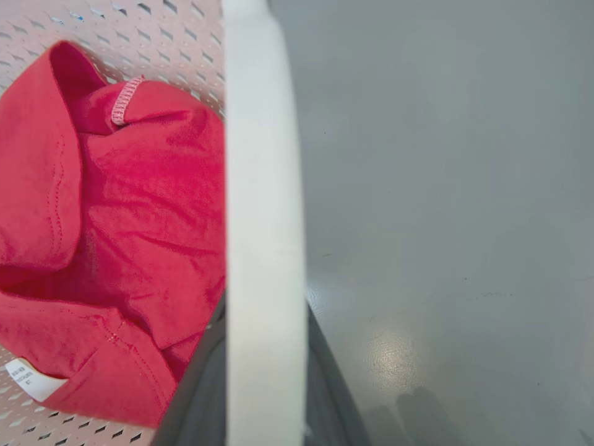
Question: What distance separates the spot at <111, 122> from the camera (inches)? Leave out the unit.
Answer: 5.0

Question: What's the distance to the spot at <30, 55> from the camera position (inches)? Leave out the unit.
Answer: 4.9

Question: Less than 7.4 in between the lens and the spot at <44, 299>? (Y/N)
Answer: Y

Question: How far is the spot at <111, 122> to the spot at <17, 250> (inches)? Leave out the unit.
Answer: 3.0

